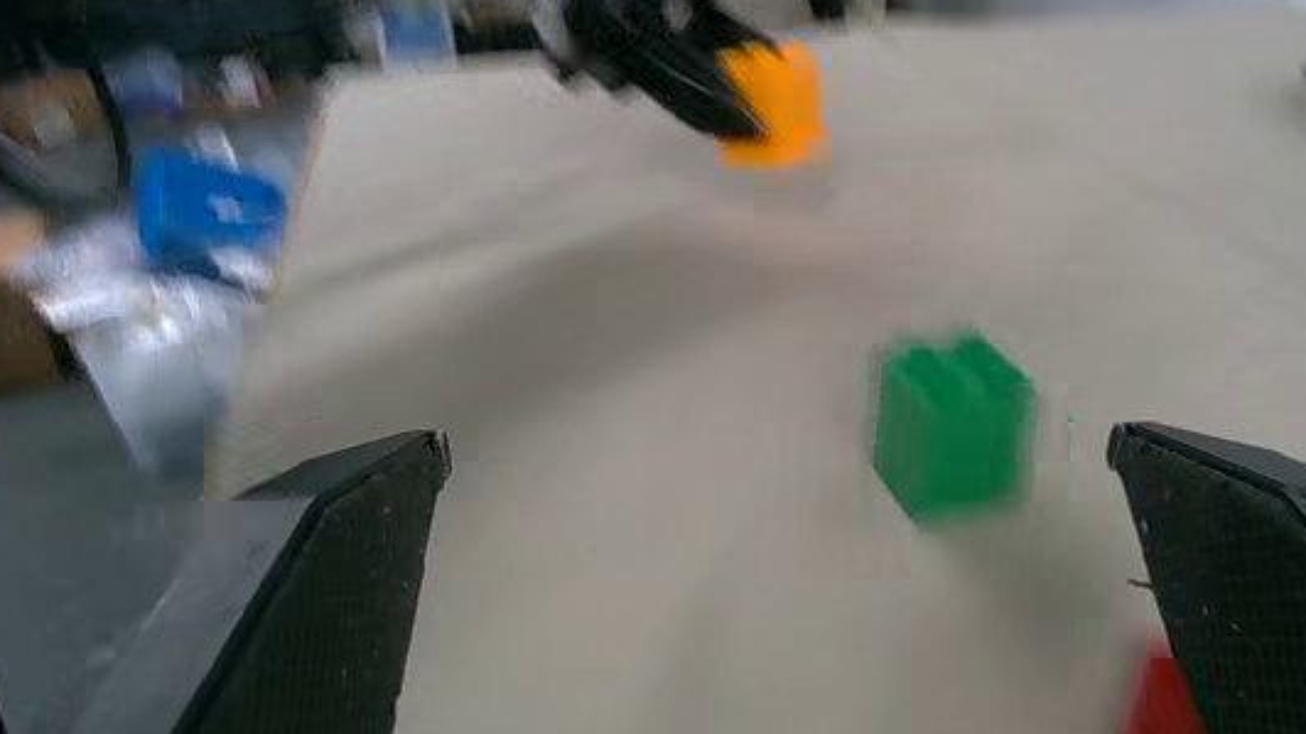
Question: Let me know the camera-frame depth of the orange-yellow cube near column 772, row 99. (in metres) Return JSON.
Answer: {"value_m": 0.399}

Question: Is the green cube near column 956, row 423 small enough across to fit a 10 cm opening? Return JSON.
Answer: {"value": true}

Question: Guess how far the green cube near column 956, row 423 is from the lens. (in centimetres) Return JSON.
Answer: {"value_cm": 24.9}

